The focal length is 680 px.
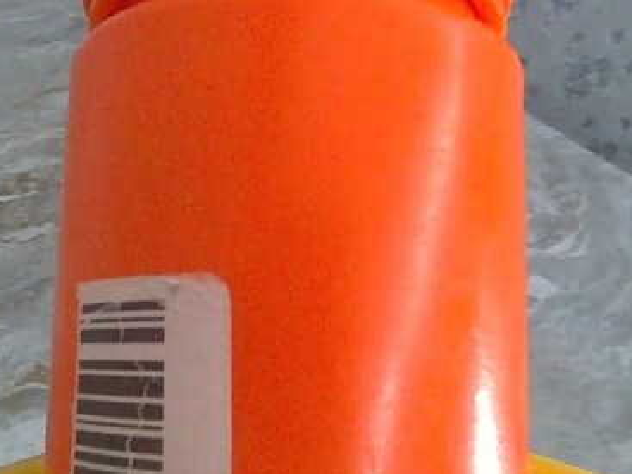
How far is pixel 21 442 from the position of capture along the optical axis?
0.264 m

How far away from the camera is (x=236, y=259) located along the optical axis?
55mm

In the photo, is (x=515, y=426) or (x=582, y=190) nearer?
(x=515, y=426)

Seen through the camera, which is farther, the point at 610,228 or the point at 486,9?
the point at 610,228

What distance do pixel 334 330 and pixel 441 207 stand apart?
0.015 metres

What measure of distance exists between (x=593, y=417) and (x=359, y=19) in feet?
1.314

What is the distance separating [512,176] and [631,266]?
514 mm

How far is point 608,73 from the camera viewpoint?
656mm

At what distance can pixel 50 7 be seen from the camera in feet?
1.532

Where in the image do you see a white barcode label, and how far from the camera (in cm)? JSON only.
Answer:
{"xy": [142, 459], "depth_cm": 5.4}

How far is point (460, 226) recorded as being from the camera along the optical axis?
6.1 centimetres

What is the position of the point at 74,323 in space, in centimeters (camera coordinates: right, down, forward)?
(-2.2, 0.8, 6.1)

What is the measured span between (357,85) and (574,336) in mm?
430

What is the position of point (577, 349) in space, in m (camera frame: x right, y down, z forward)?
(0.166, 0.071, 0.440)

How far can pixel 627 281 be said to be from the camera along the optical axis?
515mm

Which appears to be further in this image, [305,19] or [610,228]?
[610,228]

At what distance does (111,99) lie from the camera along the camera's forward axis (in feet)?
0.199

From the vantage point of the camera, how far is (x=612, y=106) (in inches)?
26.42
